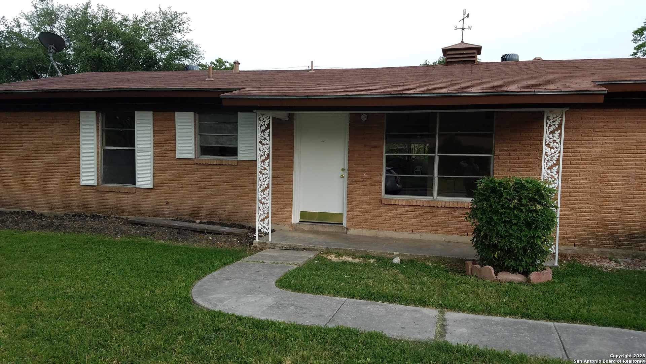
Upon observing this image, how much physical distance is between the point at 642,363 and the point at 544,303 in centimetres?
133

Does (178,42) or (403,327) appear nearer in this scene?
(403,327)

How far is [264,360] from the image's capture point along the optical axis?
3607 millimetres

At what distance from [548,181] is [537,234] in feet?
4.36

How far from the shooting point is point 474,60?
10.4m

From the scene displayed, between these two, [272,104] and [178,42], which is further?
[178,42]

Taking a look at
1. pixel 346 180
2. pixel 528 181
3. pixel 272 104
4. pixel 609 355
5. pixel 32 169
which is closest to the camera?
pixel 609 355

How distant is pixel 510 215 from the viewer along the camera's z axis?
5.73m

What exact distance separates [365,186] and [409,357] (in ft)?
16.9

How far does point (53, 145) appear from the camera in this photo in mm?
10273

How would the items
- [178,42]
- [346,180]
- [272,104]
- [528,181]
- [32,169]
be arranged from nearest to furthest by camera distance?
[528,181]
[272,104]
[346,180]
[32,169]
[178,42]

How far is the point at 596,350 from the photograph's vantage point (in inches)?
148

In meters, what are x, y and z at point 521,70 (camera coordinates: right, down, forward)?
(3.94, -2.22, 8.59)

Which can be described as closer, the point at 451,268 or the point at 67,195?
the point at 451,268

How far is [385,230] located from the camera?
855cm

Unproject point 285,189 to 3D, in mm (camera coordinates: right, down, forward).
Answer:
(-778, 158, 9023)

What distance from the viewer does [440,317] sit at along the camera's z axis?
4547 millimetres

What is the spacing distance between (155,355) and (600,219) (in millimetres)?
7396

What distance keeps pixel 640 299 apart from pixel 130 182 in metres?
9.76

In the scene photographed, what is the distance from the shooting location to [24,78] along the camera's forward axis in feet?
91.7

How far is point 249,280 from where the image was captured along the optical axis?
5.88 metres

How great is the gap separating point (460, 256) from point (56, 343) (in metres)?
5.64

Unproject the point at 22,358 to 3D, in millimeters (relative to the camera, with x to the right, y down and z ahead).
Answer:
(-2565, 1501, 3678)
